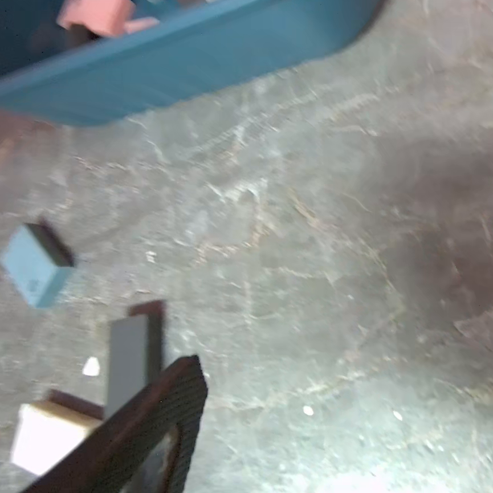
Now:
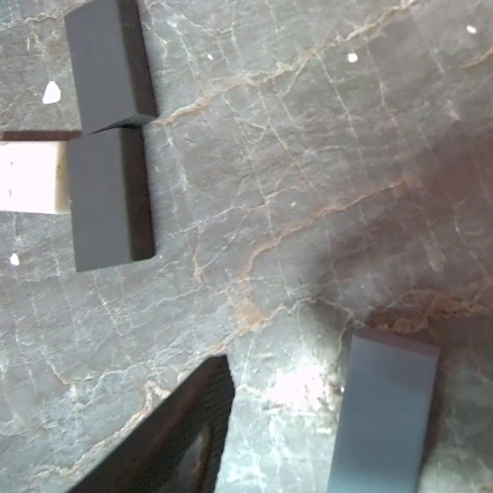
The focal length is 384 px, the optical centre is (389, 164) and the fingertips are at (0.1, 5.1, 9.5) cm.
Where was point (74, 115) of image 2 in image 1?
[103, 393]
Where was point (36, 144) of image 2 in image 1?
[70, 424]
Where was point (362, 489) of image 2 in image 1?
out of view
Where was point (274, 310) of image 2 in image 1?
out of view
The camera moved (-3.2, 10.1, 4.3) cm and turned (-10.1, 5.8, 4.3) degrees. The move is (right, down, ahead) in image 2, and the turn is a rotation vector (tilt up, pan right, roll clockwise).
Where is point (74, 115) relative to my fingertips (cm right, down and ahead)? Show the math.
Match in image 1: (103, 393)
Lens distortion: small, but non-square pixels can throw off triangulation
Depth ≈ 15.0 cm
Right of the camera = (x - centre x) · depth / focal length = (74 - 389) · 15.0 / 384 = -12.3 cm
Down from the camera = (y - centre y) · depth / focal length = (115 - 164) · 15.0 / 384 = -1.9 cm
Offset = (right, down, depth) - fingertips = (-12.3, -1.9, 15.0) - (0.1, 5.1, 9.5) = (-12.4, -7.0, 5.5) cm
Would closing now pinch that exact spot? no
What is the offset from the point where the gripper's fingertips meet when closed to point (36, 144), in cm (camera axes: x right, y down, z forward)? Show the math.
Match in image 1: (70, 424)
Lens distortion: small, but non-square pixels can throw off triangulation
Depth ≈ 14.1 cm
Right of the camera = (x - centre x) · depth / focal length = (36 - 389) · 14.1 / 384 = -13.0 cm
Down from the camera = (y - centre y) · depth / focal length = (144 - 164) · 14.1 / 384 = -0.7 cm
Offset = (right, down, depth) - fingertips = (-13.0, -0.7, 14.1) - (0.1, 5.1, 9.5) = (-13.1, -5.8, 4.6) cm
Would closing now pinch that exact spot? no
